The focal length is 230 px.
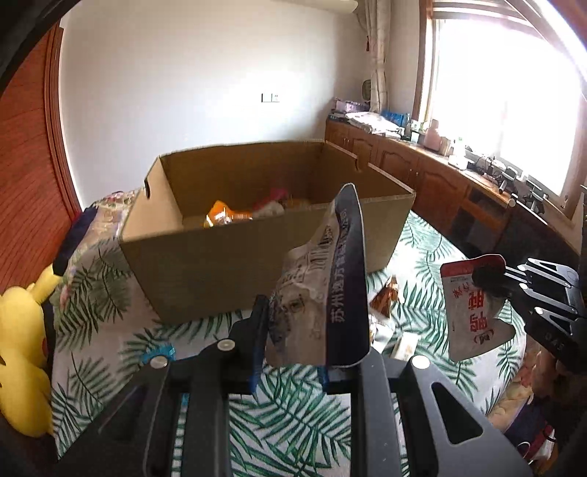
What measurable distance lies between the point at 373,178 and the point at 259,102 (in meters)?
1.830

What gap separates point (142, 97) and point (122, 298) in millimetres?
1849

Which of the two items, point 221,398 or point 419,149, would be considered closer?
point 221,398

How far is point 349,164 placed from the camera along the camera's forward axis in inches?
13.30

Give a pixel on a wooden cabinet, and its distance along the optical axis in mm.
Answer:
[422, 173], 1215 mm

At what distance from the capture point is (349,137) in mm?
1781

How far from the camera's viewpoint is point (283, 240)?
19.3 cm

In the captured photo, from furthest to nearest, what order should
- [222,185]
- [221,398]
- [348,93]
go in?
[348,93], [222,185], [221,398]

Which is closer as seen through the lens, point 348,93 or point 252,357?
point 252,357

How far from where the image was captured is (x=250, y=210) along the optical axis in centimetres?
41.2

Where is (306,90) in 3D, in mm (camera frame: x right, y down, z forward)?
(135, -1422, 1751)

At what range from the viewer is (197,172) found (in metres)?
0.340

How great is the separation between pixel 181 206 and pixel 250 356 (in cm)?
35.4

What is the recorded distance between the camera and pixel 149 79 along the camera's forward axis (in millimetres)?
1144

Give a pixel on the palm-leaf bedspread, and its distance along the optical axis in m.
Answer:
[294,411], 0.157 m

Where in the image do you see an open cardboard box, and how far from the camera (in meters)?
[235, 264], 0.190 meters

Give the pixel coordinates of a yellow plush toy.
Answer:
[22, 349]

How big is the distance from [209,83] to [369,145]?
140.0cm

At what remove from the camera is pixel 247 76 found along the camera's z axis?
148.6cm

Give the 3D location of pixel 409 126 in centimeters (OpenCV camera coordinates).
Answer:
(94.4, -94.7, 145.9)

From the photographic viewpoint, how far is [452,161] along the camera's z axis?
1029mm
